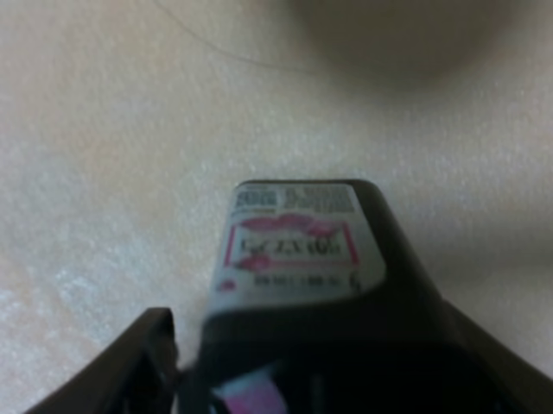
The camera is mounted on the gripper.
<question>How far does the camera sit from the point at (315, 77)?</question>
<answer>About 5.5 in.</answer>
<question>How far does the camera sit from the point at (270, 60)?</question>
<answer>About 5.4 in.</answer>
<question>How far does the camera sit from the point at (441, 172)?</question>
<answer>About 5.9 in.</answer>
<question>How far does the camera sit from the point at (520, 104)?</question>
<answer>About 5.6 in.</answer>
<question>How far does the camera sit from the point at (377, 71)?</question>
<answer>About 5.5 in.</answer>
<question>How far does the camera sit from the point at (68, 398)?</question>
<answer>About 3.2 in.</answer>
